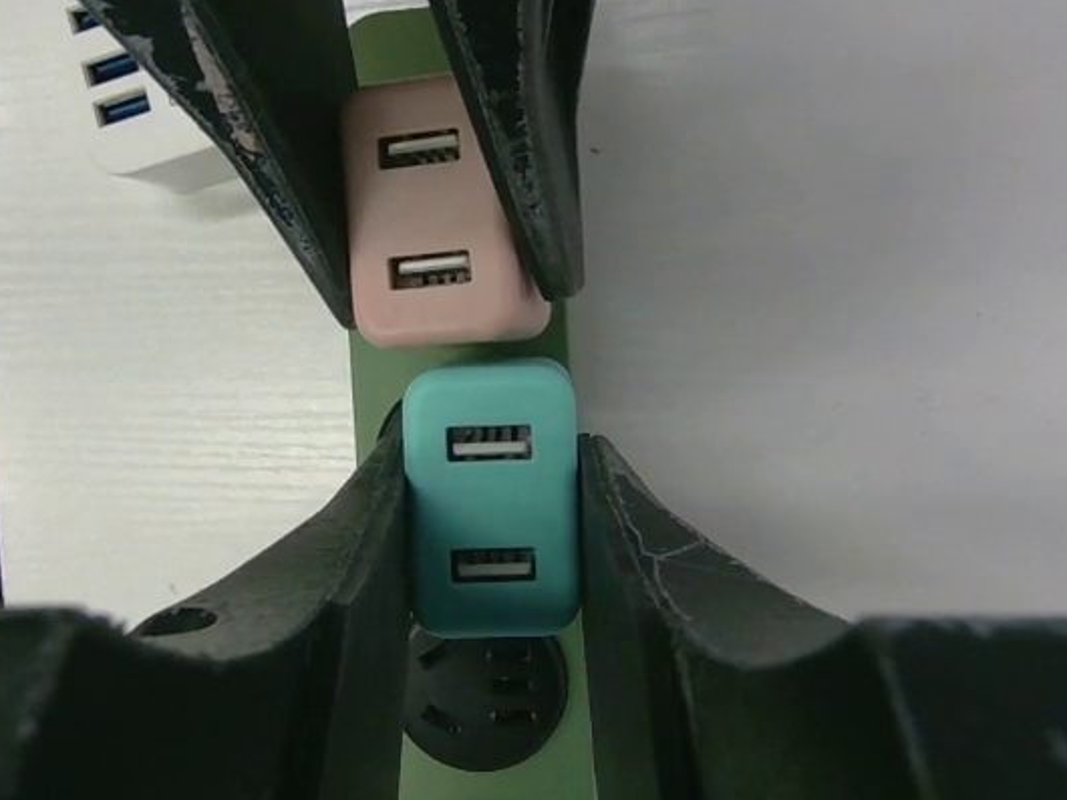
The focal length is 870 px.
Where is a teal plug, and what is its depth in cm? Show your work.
Pixel: (488, 412)
Endpoints: (488, 364), (495, 636)
Apparent size = √((495 - 488)² + (636 - 364)²) = 272 px
Actual size ≈ 4.0 cm
Distance = focal length × actual size / apparent size = 870 × 4.0 / 272 = 12.8 cm
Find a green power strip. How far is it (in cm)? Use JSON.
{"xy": [542, 788], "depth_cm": 18.6}
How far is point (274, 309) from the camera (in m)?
0.228
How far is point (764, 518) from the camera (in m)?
0.217
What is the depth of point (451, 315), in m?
0.127
